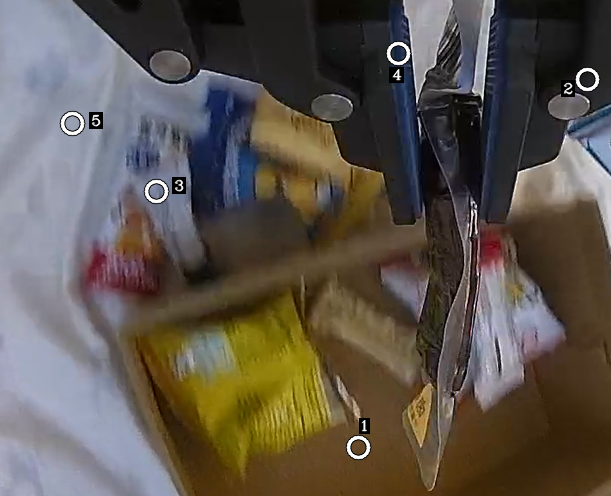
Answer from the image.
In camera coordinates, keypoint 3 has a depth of 10.1 in.
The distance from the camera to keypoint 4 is 2.9 in.
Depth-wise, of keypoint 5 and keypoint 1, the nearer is keypoint 5.
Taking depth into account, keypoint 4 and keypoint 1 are 11.5 in apart.
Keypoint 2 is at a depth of 2.6 in.
